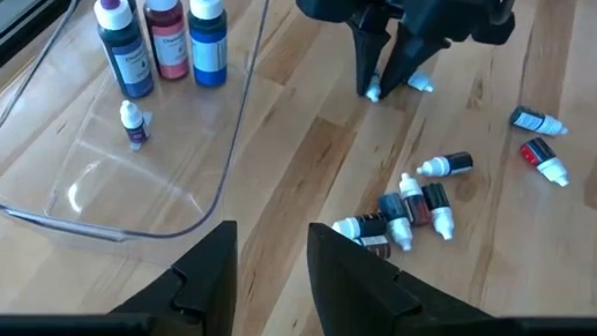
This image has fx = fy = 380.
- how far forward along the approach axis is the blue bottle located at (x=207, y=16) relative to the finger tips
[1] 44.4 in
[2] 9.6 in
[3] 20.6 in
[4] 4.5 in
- 2
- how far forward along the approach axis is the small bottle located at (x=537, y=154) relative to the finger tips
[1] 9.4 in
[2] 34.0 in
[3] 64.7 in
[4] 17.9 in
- 1
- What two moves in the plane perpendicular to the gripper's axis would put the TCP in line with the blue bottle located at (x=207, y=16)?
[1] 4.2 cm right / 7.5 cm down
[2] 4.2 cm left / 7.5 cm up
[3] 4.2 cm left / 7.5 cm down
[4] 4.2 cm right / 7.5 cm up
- 2
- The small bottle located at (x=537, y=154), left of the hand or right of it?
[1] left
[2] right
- 2
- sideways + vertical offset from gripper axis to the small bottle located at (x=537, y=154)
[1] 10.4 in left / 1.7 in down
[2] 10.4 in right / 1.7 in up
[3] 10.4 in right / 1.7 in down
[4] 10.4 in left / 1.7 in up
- 3
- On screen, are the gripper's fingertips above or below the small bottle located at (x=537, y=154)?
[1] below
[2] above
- 1
